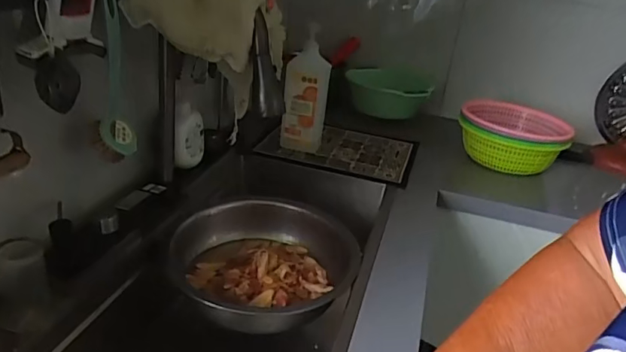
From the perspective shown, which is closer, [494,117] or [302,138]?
[302,138]

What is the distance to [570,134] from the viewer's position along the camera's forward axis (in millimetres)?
1173

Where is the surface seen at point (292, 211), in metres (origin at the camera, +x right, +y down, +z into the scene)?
(-0.042, 0.073, 1.027)

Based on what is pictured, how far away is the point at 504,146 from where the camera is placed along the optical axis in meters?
1.184

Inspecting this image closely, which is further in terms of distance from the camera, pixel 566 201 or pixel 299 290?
pixel 566 201

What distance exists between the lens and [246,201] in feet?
3.363

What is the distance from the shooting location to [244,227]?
1021 mm

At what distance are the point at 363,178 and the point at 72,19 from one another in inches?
27.40

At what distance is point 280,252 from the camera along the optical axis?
0.996 meters

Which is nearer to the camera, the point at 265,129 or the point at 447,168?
the point at 265,129

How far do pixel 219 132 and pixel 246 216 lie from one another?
8.59 inches

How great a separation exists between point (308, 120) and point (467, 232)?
1.493 feet

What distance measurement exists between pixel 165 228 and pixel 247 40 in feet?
1.239

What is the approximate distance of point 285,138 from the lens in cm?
122.0

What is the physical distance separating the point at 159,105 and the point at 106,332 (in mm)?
402

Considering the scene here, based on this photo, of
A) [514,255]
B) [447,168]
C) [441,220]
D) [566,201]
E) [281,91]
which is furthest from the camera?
[566,201]

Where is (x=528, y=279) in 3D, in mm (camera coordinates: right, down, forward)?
(150, 72, 349)

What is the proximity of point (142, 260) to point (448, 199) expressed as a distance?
0.661m

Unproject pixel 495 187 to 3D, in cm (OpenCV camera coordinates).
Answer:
(54.2, 3.5, 149.4)

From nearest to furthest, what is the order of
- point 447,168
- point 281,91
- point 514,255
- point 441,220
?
1. point 281,91
2. point 441,220
3. point 514,255
4. point 447,168

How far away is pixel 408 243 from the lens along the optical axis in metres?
1.131

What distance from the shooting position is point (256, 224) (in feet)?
3.365

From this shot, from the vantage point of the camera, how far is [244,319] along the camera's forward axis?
0.761m
